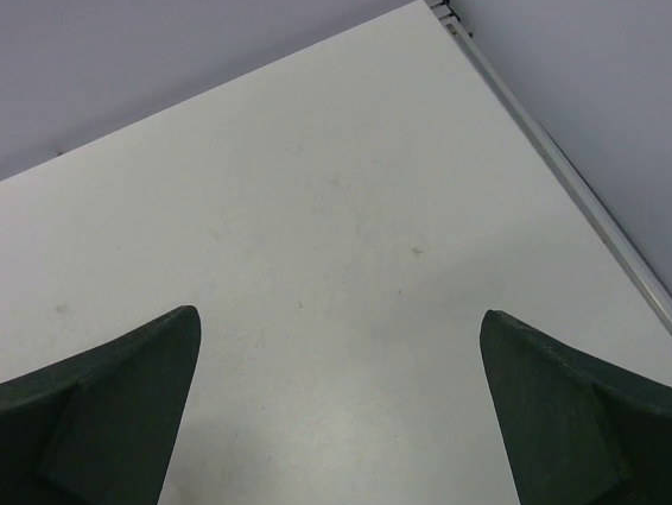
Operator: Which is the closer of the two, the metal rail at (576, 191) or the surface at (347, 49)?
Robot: The metal rail at (576, 191) is nearer the lens.
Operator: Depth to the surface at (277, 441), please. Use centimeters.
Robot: The depth is 46.5 cm.
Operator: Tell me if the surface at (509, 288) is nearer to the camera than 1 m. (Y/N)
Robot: Y
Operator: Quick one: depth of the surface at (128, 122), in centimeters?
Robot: 73.3 cm or so.
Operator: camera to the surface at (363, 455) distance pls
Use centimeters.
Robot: The depth is 44.3 cm.
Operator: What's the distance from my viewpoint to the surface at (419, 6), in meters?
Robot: Maybe 0.694 m.
